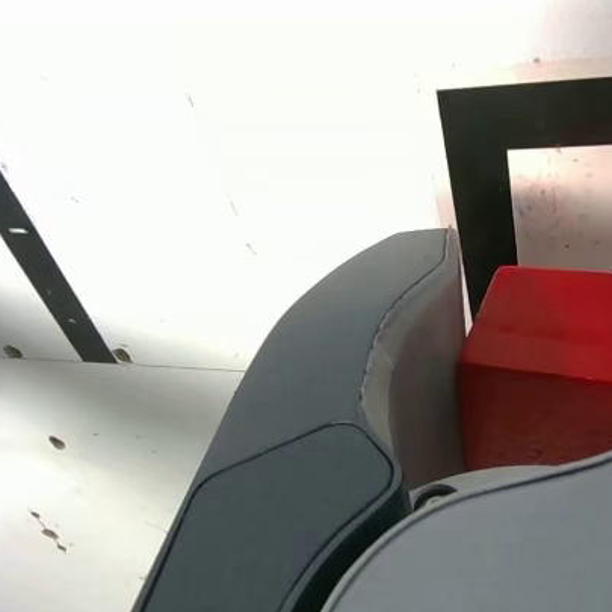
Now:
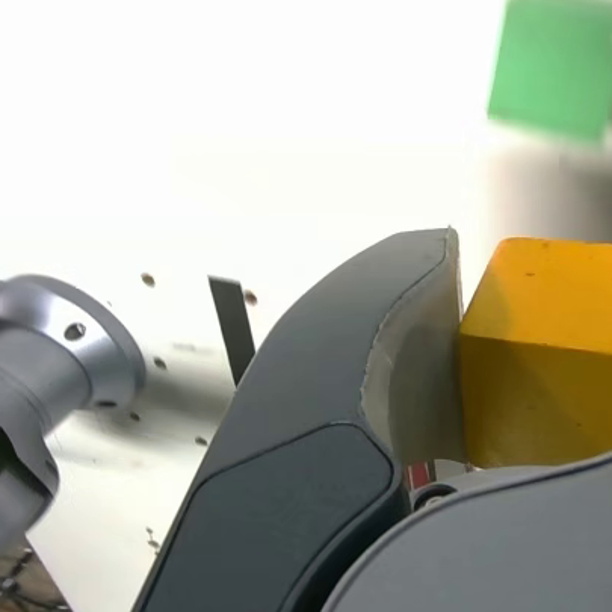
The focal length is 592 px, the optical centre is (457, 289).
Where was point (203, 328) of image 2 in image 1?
out of view
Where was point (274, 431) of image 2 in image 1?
on the gripper
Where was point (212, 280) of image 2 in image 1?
out of view
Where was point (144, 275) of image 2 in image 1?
out of view
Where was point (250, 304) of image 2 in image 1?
out of view
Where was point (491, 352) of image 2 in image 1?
moved
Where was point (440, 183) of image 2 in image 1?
out of view
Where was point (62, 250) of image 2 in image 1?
out of view
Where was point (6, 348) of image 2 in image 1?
out of view
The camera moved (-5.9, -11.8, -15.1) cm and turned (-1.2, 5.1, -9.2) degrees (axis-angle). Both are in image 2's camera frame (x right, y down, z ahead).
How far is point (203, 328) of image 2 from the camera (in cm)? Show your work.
Same point in image 1: out of view, so can't triangulate
Depth by eye ≈ 34.6 cm
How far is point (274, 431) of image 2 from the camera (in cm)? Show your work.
Same point in image 1: it moves with the camera, so can't triangulate
Depth by eye ≈ 7.5 cm
